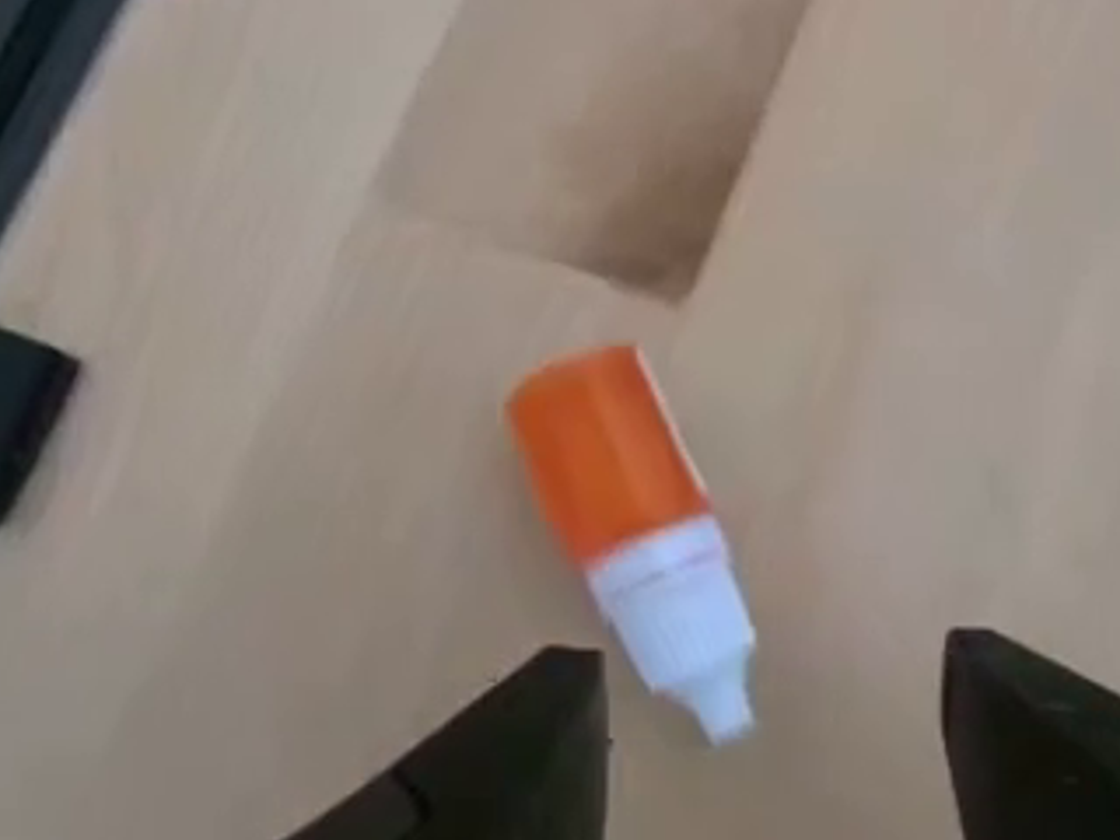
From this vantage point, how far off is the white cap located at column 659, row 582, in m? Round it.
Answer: 0.14 metres.
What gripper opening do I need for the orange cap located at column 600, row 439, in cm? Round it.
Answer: 2 centimetres.
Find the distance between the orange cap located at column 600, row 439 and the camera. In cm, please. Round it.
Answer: 14 centimetres.
